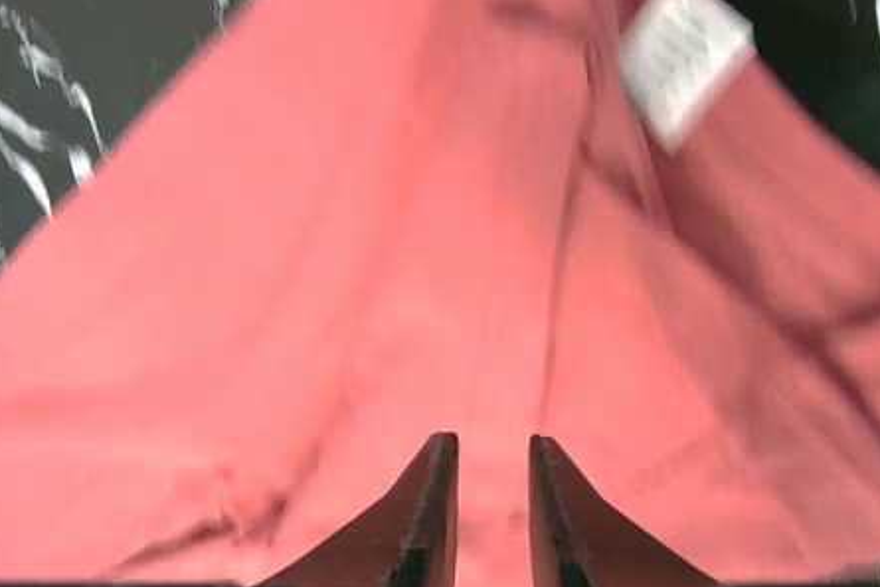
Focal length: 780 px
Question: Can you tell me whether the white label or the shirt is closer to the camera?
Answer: The white label

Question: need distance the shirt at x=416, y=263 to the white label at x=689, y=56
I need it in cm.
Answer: Roughly 10.6 cm

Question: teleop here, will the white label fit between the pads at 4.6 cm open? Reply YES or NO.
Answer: YES

